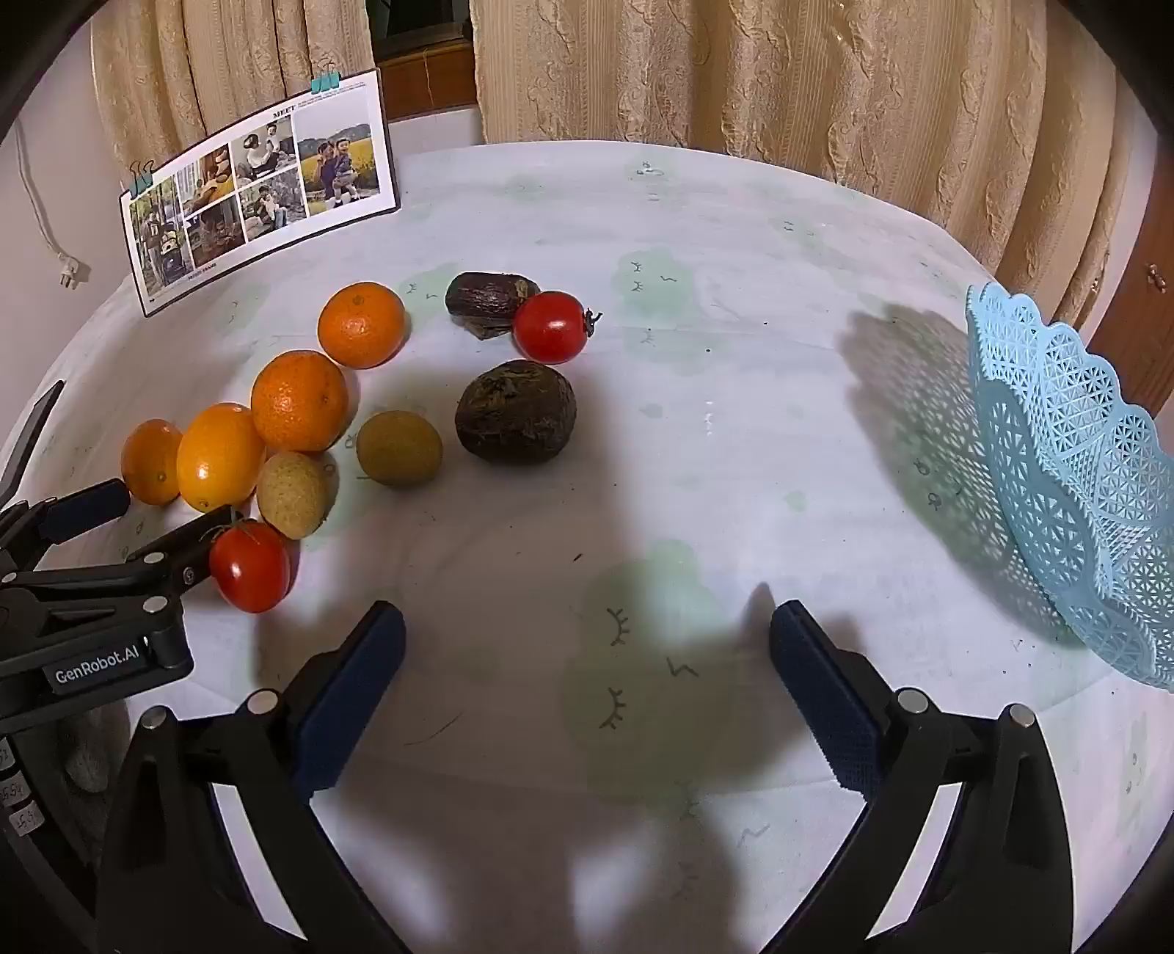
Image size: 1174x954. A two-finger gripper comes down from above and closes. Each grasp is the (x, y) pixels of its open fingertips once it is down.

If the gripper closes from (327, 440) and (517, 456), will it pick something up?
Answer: No

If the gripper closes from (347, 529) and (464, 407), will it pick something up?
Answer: No

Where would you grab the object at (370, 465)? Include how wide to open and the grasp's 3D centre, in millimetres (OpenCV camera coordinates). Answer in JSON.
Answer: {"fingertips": [[387, 542], [422, 398]], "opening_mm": 59, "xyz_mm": [-58, -6, 140]}

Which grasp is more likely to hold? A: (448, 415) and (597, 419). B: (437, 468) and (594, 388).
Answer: A

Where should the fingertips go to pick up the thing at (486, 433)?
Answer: [[444, 406], [606, 449]]

